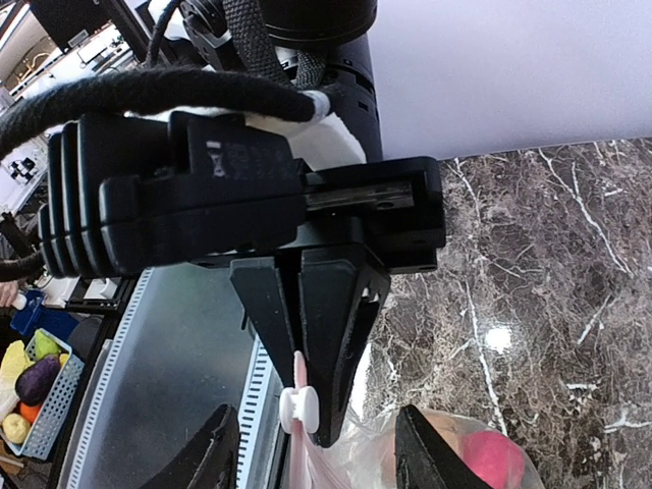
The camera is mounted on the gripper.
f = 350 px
Ranking the point at (360, 126) and the point at (186, 73) by depth, the farther comes out as the point at (360, 126).
The range from the camera to the point at (277, 172) is 70 mm.
The distance between the lens and the point at (359, 377) is 420 mm.
The distance between the camera and the point at (200, 341) comes out to 557 mm.
Relative to the camera, the point at (235, 388) sits at a depth of 475 mm.
Along the camera's viewing axis, the point at (34, 418) is 521 mm out.
